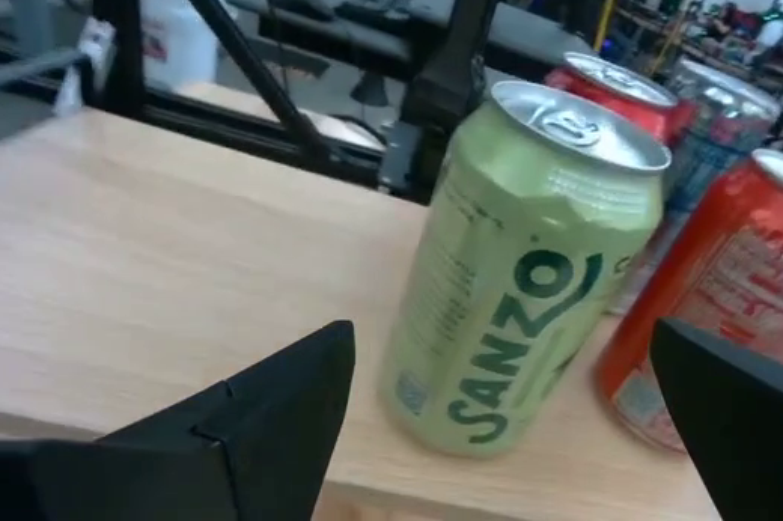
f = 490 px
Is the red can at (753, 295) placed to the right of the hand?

Yes.

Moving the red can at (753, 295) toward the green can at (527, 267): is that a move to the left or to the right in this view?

Left.

